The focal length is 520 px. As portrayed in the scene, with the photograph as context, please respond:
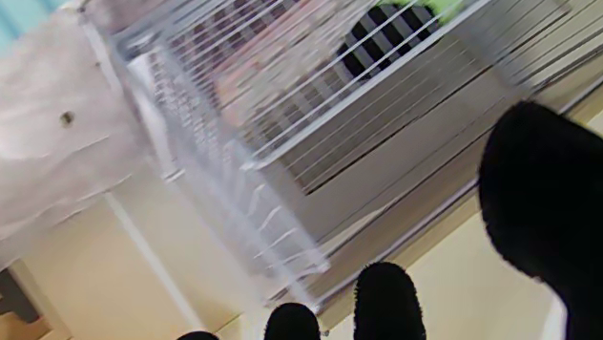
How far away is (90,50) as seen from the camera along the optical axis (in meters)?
0.28

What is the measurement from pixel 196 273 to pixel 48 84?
26.5 centimetres

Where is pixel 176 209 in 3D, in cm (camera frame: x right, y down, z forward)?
(-12.3, 4.0, 51.5)

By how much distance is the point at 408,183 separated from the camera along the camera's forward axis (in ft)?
1.70

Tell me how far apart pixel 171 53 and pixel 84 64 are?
7.0cm

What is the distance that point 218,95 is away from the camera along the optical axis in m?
0.30

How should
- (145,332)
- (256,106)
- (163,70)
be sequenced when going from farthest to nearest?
(145,332) → (256,106) → (163,70)

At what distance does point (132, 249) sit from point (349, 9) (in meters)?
0.32

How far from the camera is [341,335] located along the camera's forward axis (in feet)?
1.63

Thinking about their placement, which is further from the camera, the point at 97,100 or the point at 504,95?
the point at 504,95

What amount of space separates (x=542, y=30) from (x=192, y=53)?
1.468ft

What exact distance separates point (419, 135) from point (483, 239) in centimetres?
12.2

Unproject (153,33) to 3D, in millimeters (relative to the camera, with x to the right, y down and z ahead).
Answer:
(-68, -61, 249)

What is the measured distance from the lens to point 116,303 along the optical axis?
1.637ft

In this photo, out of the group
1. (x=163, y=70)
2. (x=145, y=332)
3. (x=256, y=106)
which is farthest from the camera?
(x=145, y=332)

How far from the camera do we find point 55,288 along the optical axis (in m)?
0.51

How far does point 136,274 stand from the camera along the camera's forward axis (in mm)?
503

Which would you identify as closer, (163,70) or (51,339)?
(163,70)

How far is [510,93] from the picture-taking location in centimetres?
55.9

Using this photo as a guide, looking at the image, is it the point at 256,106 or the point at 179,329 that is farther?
the point at 179,329

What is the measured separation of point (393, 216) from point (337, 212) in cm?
5.5

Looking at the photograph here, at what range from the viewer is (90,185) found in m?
0.47

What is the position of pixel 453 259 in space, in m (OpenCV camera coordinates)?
(0.152, 0.090, 0.516)
